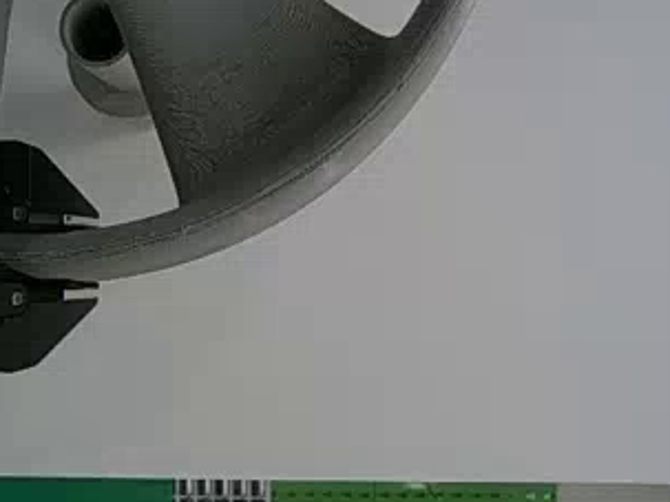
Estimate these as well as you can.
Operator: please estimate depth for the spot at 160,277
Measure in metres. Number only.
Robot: 0.345
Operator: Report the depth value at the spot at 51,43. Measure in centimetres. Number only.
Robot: 33.0
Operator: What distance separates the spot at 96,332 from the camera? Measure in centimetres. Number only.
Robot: 34.4
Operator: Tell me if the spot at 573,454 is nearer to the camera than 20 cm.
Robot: no
